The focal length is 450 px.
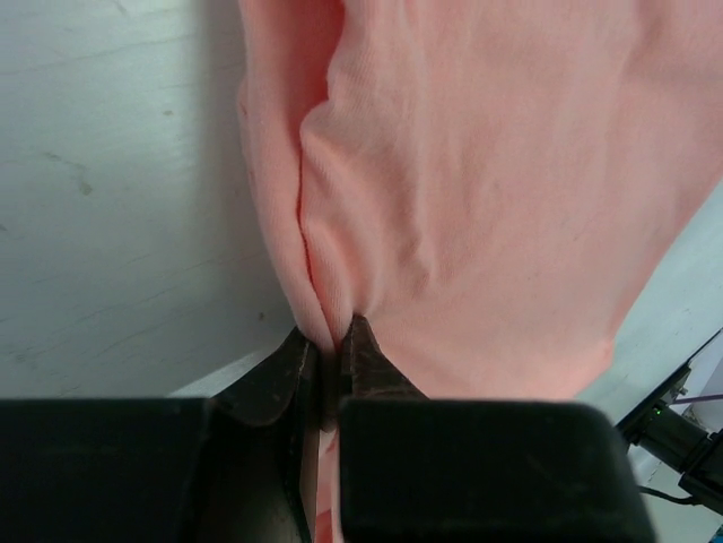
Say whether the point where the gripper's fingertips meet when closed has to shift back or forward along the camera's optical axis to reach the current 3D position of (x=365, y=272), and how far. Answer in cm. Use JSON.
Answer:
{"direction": "back", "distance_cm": 2.2}

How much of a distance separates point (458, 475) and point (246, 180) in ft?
0.33

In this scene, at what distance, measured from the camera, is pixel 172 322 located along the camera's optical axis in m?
0.12

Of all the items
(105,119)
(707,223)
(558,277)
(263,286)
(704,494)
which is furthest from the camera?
(704,494)

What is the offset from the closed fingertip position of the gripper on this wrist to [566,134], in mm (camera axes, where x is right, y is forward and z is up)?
(84, 12, 69)

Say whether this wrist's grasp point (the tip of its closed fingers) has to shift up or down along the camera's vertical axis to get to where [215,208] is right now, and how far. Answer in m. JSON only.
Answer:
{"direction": "up", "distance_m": 0.034}

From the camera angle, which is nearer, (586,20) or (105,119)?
(105,119)

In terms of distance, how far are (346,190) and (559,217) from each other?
0.11 m

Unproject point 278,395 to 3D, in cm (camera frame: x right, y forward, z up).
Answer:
(-1.4, 8.2, -2.2)

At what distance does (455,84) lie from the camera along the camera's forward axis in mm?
128

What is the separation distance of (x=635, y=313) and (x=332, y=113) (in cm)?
35.5

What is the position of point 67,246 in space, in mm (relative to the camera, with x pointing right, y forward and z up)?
(-65, 99, 7)

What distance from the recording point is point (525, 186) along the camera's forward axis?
0.526 feet

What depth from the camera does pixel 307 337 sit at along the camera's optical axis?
11.8 cm

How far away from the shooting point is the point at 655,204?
0.714ft

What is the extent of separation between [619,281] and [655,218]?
0.04 metres

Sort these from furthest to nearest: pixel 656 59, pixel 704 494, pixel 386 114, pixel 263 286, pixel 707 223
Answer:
pixel 704 494 > pixel 707 223 > pixel 656 59 > pixel 263 286 > pixel 386 114

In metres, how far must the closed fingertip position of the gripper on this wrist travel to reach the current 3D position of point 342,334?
0.03

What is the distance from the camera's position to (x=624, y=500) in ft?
0.10

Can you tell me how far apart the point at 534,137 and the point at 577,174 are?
35 mm

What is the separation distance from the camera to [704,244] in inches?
15.22

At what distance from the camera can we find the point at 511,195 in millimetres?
157

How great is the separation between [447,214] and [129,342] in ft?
0.33

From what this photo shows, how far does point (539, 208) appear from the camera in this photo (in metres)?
0.17

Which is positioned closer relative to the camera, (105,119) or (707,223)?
(105,119)

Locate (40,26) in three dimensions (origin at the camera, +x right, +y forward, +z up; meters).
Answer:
(-0.057, 0.080, 0.046)
